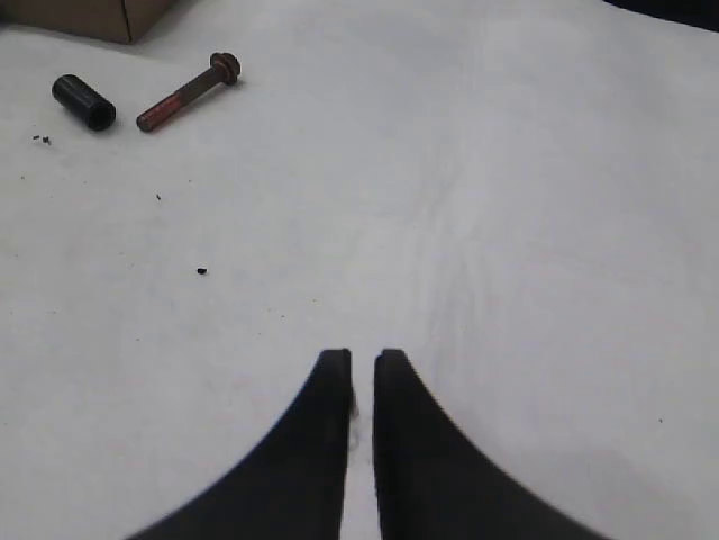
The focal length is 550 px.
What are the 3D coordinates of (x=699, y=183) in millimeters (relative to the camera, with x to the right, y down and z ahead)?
(208, -39, 347)

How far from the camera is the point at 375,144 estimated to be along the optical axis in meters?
0.332

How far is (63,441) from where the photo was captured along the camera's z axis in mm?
198

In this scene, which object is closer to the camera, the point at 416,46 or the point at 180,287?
the point at 180,287

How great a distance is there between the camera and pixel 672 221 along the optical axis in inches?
12.65

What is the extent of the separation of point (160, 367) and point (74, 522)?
0.195 feet

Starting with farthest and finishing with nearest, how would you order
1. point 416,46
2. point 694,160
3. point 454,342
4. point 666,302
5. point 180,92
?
point 416,46, point 694,160, point 180,92, point 666,302, point 454,342

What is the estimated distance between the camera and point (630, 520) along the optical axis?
0.207 metres

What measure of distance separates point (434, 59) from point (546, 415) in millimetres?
271

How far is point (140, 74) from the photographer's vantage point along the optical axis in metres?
0.347

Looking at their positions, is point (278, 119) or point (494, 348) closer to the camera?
point (494, 348)

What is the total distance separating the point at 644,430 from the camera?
232 millimetres

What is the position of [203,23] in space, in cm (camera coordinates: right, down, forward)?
(-11.5, -15.9, 39.6)

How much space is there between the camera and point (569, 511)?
20.6 centimetres

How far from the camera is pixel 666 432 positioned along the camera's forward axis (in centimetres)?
23.2

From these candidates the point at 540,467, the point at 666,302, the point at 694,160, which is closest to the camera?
the point at 540,467

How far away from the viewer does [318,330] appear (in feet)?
0.796

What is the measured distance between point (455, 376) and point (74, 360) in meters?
0.154

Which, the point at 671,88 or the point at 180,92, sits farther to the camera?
the point at 671,88

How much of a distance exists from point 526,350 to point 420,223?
85mm

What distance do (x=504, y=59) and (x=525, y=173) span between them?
12.8 centimetres

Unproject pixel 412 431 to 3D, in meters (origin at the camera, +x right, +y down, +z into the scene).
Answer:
(0.007, 0.027, 0.082)

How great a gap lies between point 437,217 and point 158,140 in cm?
16.0
